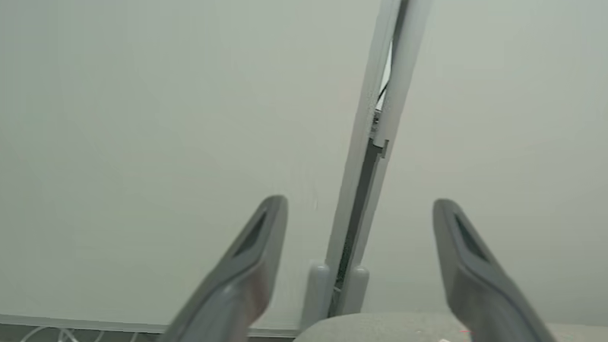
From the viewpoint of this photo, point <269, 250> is 3 inches away.
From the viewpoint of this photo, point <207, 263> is 28 inches away.
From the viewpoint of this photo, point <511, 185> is 27 inches away.
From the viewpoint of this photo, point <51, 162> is 25 inches away.
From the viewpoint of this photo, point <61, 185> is 25 inches away.
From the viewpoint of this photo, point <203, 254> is 28 inches away.
